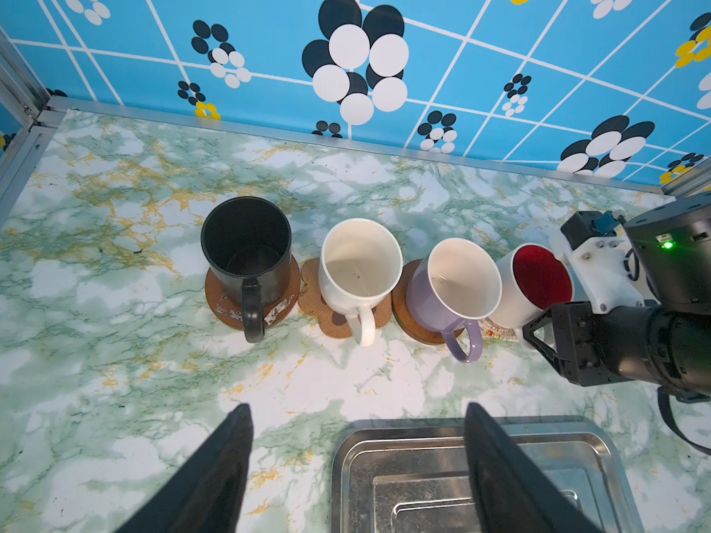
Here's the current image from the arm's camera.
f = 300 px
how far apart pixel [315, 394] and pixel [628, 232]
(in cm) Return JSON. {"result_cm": 31.1}
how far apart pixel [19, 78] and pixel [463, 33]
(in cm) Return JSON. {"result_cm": 59.8}
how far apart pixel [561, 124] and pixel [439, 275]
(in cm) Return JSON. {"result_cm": 37.1}
